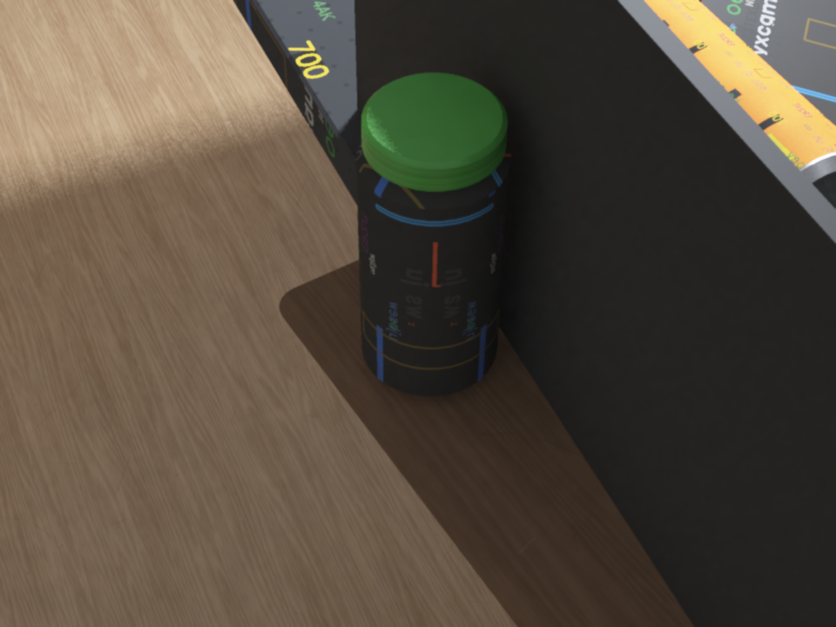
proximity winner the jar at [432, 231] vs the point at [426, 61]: the jar at [432, 231]
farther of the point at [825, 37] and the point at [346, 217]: the point at [346, 217]
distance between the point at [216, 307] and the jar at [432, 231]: 134 centimetres
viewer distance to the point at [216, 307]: 188 centimetres
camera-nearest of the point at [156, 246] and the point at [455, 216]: the point at [455, 216]
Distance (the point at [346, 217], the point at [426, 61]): 134 centimetres
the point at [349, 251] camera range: 195 centimetres
